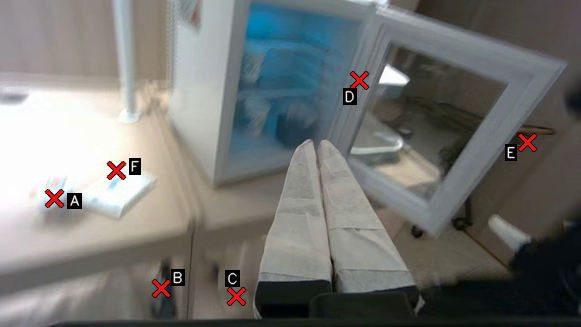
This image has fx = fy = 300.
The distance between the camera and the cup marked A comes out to 0.519 m.
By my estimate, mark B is 0.877 m from the camera.
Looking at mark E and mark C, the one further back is mark E.
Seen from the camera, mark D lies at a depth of 0.744 m.
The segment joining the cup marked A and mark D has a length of 0.689 m.
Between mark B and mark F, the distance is 0.399 m.
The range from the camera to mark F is 0.693 m.
